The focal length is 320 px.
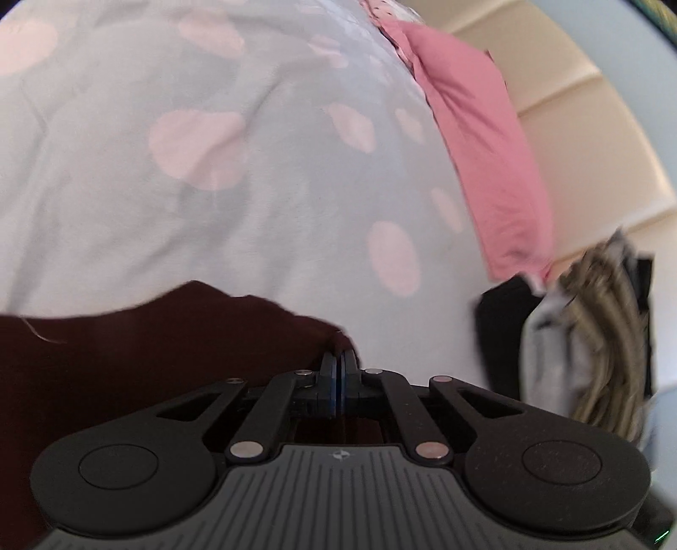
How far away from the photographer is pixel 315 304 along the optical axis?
0.163 metres

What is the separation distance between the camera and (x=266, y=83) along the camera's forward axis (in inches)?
7.81

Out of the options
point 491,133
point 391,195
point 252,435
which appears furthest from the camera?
point 491,133

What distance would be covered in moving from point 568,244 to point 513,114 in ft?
1.269

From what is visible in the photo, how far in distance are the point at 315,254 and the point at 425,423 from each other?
12.3cm

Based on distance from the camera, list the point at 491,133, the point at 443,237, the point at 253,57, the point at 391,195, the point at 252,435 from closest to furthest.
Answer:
the point at 252,435 < the point at 253,57 < the point at 391,195 < the point at 443,237 < the point at 491,133

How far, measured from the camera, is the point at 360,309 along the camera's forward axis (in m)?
0.187

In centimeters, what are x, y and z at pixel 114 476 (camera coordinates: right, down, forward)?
(-4.6, 3.9, 4.2)

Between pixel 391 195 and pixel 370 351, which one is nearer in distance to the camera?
pixel 370 351

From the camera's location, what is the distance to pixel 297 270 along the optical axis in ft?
0.532

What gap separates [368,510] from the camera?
0.043 m

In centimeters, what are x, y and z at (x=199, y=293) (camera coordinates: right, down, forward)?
(-5.7, 0.4, 11.8)

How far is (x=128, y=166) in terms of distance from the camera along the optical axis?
0.108 meters

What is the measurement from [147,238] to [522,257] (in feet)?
1.848

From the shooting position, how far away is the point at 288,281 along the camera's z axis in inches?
6.10

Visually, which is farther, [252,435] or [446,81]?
[446,81]

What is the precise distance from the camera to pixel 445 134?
0.539 meters

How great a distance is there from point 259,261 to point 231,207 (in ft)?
0.098

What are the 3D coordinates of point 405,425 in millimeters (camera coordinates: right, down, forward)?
(15, 34, 68)

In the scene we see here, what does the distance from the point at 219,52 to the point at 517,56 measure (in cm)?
106.4

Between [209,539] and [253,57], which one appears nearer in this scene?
[209,539]

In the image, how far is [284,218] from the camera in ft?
0.552

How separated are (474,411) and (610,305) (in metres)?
0.240
